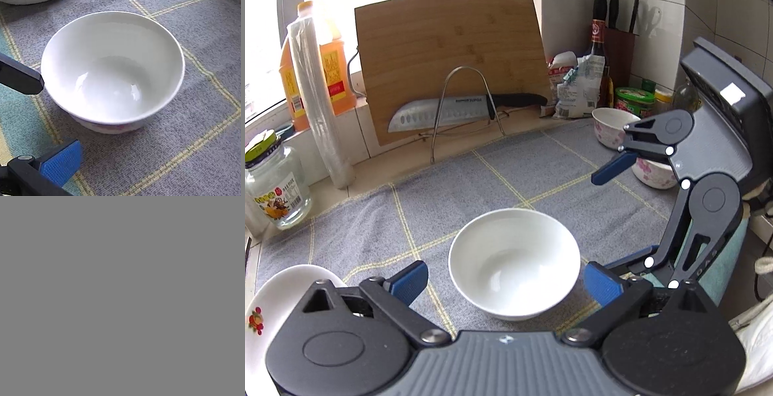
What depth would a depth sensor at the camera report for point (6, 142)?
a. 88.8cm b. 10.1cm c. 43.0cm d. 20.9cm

d. 20.9cm

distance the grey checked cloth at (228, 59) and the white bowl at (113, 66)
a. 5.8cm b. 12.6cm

b. 12.6cm

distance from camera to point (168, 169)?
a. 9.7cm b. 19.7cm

b. 19.7cm

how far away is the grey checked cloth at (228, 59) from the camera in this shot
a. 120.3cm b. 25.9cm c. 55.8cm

b. 25.9cm

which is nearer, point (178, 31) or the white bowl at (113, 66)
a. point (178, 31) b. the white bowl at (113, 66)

b. the white bowl at (113, 66)

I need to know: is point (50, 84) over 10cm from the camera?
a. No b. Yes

b. Yes

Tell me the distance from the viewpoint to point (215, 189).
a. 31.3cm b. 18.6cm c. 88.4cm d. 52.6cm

b. 18.6cm

